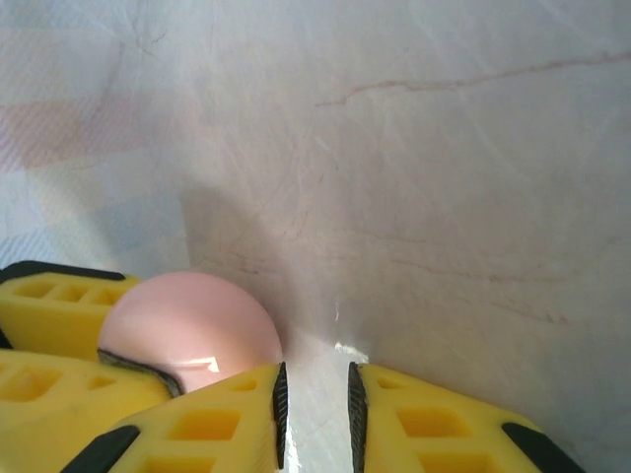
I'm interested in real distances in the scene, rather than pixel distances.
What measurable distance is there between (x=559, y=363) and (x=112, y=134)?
14.7 centimetres

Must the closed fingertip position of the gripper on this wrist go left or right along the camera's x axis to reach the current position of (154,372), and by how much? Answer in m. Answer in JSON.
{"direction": "left", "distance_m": 0.039}

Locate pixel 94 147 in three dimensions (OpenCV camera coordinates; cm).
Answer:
(-8.7, -3.6, 15.5)

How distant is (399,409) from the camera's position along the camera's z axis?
0.068m

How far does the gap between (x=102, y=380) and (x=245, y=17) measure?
88 millimetres

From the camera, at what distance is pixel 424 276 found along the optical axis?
0.237ft

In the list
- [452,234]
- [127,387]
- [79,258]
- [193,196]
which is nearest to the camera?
[452,234]

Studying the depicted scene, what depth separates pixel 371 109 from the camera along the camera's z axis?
0.067 m

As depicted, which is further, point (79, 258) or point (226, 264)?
point (79, 258)

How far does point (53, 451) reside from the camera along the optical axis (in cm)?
8.0

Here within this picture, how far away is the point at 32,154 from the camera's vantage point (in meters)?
0.218

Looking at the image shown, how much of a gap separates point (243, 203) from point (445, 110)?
0.058 meters

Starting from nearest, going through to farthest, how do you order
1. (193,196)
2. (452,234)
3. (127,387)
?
(452,234) → (127,387) → (193,196)

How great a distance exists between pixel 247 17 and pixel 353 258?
0.178 feet

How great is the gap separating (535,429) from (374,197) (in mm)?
47

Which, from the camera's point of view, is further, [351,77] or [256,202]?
[256,202]

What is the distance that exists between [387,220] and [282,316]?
0.160 ft

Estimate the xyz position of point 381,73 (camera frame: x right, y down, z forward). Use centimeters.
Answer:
(1.2, -2.7, 6.4)

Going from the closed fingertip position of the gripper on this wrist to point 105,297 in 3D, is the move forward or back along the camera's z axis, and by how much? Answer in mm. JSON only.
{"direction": "forward", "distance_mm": 32}

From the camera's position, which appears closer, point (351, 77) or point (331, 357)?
point (351, 77)

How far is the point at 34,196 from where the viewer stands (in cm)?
24.9

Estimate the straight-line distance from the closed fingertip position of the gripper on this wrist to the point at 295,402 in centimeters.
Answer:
3.3

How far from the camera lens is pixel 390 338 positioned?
84mm

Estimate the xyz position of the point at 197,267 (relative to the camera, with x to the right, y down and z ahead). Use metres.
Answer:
(-0.038, 0.010, 0.132)

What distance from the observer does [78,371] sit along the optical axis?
0.091 meters

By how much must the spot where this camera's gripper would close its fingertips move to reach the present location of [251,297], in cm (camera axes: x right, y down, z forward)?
(-1.7, -1.9, 1.2)

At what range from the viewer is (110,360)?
0.095 metres
